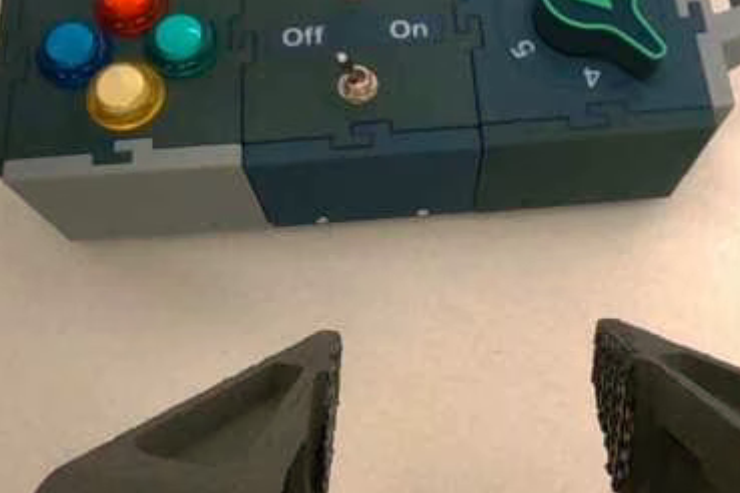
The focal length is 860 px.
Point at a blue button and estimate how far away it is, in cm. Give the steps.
Location: (73, 55)
Edges: (47, 77), (93, 32)
Span in pixels = √((93 - 47)² + (77 - 32)²) = 64 px
Real span ≈ 2.7 cm
Distance from the camera = focal length · real span / span in pixels = 860 · 2.7 / 64 = 36.3 cm
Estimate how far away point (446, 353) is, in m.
0.40
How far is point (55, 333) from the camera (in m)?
0.41
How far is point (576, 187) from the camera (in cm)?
40.3
